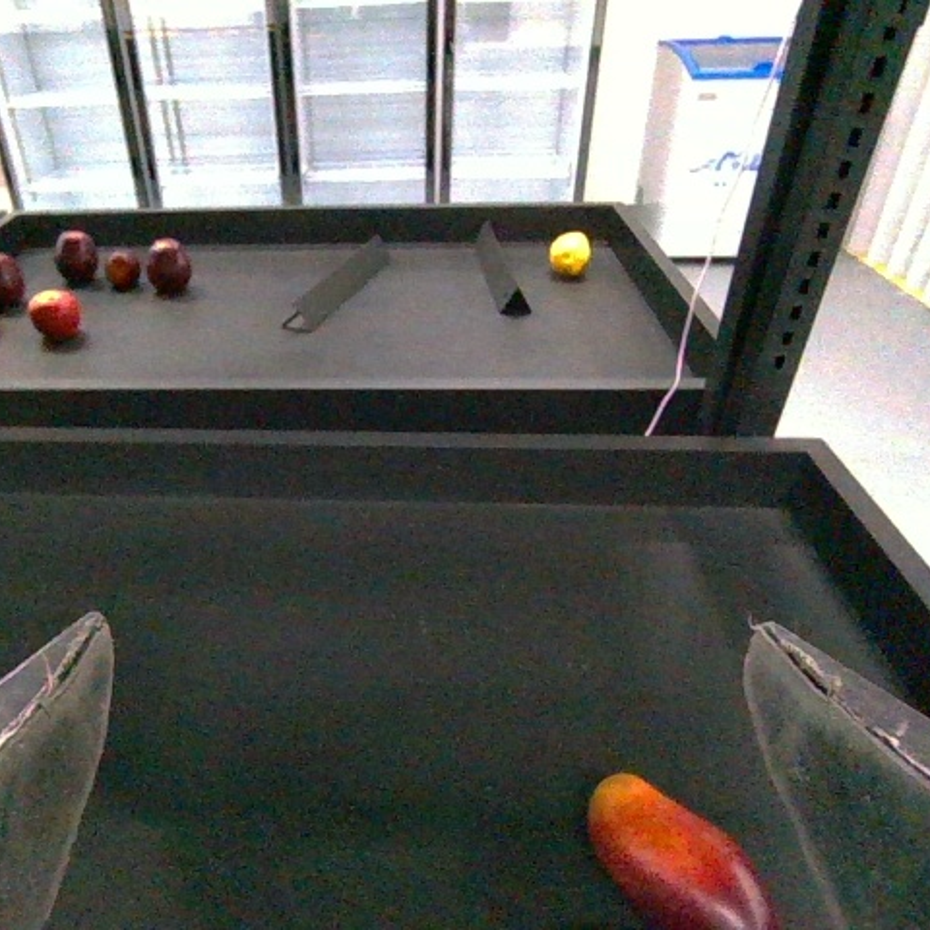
(1) If a spotlight sweeping sideways lit the elongated orange-red fruit at pixel (688, 880) first and then the apple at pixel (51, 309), which way was it moving, left or right?
Solution: Left.
(2) If the apple were put where the elongated orange-red fruit at pixel (688, 880) is and the elongated orange-red fruit at pixel (688, 880) where the apple is, would the elongated orange-red fruit at pixel (688, 880) be moving toward the camera?
Solution: No.
(3) Does moving the apple to the image centre require increasing its x-coordinate?
Solution: Yes.
(4) Would shoving the elongated orange-red fruit at pixel (688, 880) rightward bring it closer to the middle of the picture?
Solution: No.
(5) If a second camera were placed far out along the first camera's view direction, facing back at it, which object would it see as closer, the apple or the elongated orange-red fruit at pixel (688, 880)?
Solution: The apple.
